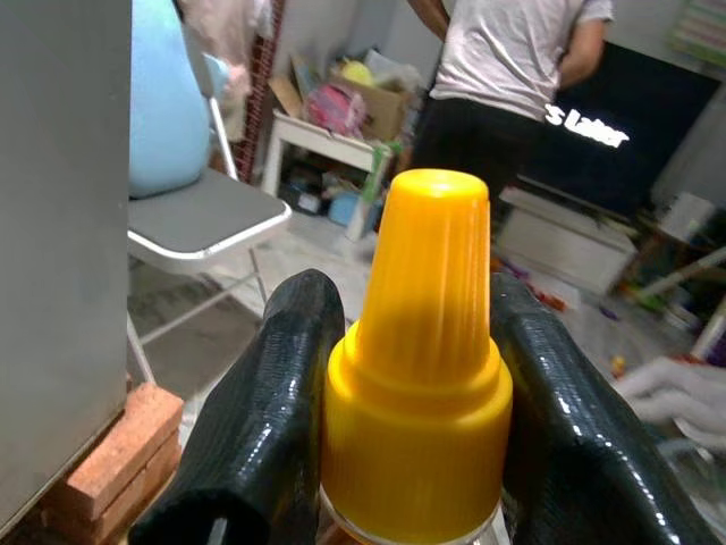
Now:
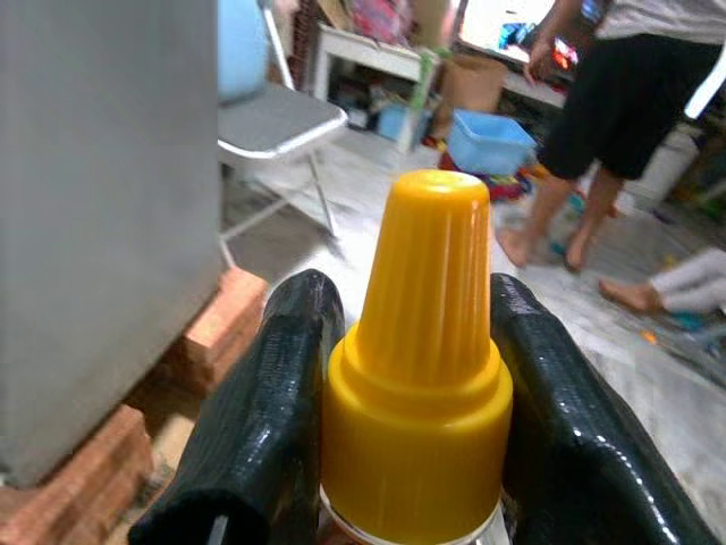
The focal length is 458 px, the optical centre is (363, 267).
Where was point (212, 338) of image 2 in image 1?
[103, 483]
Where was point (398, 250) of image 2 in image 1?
moved
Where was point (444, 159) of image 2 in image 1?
hidden
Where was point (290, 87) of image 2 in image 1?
[233, 176]
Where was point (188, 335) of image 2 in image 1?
[72, 482]
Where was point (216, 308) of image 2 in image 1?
[113, 441]
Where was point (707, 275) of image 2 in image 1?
[658, 384]
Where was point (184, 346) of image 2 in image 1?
[65, 496]
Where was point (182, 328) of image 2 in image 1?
[64, 472]
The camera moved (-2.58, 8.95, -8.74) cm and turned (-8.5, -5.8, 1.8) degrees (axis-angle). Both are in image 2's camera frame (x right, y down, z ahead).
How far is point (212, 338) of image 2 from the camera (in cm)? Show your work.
Match in image 1: (103, 483)
Lens distortion: small
Without the rotation = (103, 483) rotated by (8.5, 5.8, -1.8) degrees = (178, 403)
Shift in y = 403 - 338 = 65 px
Pixels from centre = 403 - 267 = 136 px
Depth = (focal length × move down - pixels from centre × move ahead) / shift = (458 × 8.95 - 136 × (-8.74)) / 65 = (4099.1 - (-1188.64)) / 65 = 5287.74 / 65 = 81.3 cm
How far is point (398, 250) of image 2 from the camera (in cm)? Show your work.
Match in image 1: it moved, so can't triangulate
Estimated depth ≈ 6.3 cm
